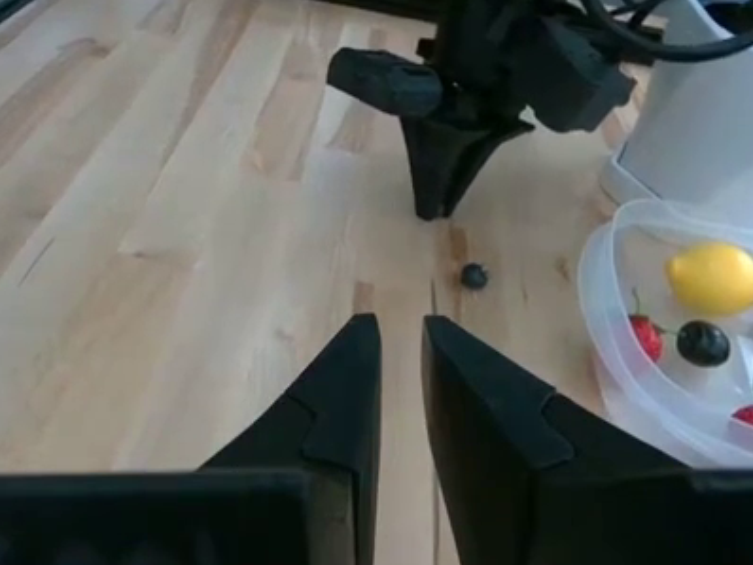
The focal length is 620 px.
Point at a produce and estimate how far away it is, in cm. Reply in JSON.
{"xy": [714, 274], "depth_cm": 35.4}
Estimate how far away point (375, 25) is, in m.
0.626
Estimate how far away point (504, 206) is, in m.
0.426
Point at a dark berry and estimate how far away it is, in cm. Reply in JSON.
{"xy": [702, 342], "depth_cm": 32.0}
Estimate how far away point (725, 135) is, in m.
0.374
